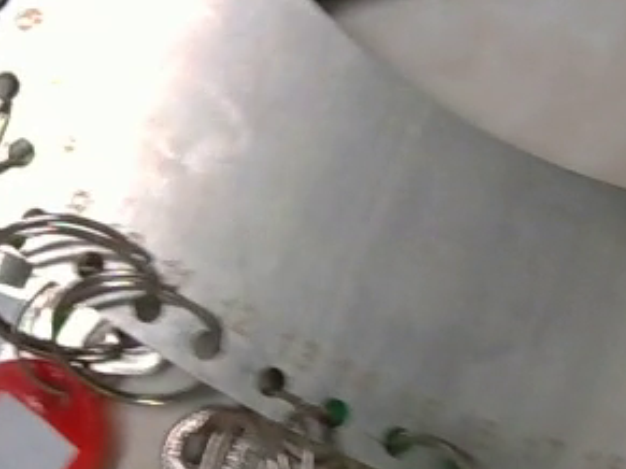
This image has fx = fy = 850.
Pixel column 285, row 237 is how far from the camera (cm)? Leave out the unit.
12.9
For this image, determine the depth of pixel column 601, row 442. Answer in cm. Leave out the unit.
12.2
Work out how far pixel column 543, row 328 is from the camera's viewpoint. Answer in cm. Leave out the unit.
12.5
